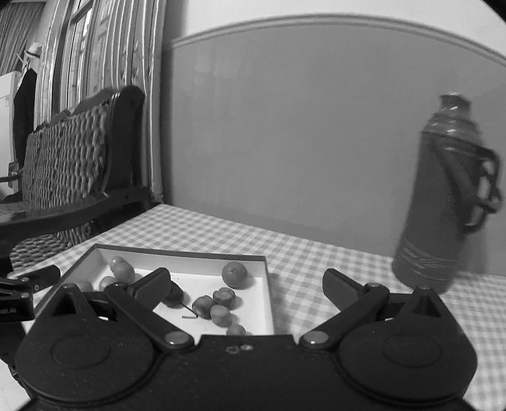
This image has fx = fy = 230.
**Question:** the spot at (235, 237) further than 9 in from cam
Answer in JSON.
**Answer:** {"answer": true}

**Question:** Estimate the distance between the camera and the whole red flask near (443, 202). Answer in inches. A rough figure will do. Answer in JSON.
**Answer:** {"answer_in": 11}

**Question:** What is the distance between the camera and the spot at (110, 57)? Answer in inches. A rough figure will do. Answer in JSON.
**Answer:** {"answer_in": 25}

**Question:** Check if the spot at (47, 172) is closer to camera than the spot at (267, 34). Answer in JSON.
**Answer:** {"answer": false}

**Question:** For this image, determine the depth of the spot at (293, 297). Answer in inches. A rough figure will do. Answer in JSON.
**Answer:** {"answer_in": 14}

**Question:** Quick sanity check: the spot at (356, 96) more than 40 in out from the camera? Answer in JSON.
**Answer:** {"answer": false}

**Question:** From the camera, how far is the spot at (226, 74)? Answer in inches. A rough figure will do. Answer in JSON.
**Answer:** {"answer_in": 22}

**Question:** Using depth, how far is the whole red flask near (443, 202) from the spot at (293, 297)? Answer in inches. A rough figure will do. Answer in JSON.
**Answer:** {"answer_in": 12}

